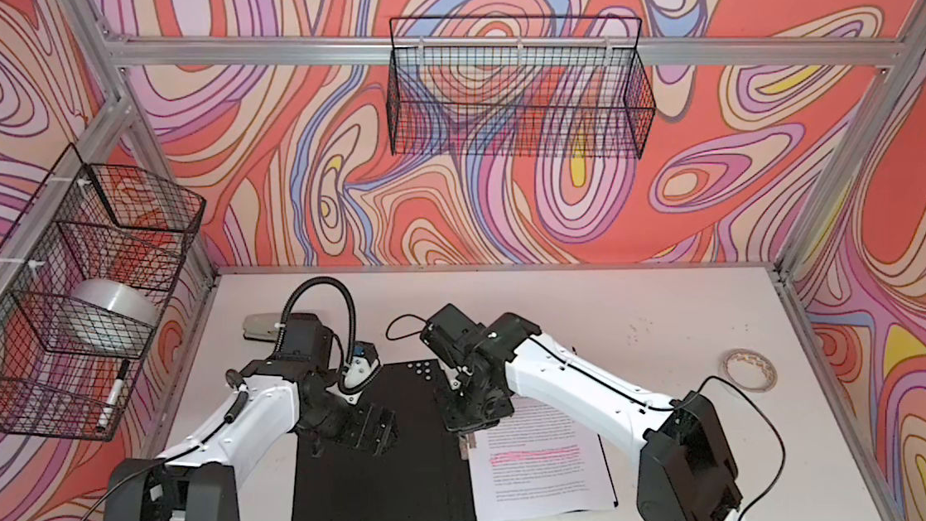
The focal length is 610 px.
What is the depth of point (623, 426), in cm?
58.4
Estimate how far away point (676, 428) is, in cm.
60.4
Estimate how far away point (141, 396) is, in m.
1.029
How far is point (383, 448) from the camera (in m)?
0.821
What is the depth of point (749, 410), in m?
0.600
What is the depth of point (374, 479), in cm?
94.6
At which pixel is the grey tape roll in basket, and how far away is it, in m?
(140, 308), 0.750 m
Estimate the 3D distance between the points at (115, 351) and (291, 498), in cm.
32.6
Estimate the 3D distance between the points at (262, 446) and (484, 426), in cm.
34.0
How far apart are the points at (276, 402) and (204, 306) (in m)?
0.718
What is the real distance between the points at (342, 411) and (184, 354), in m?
0.520
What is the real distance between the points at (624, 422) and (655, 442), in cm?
3.9
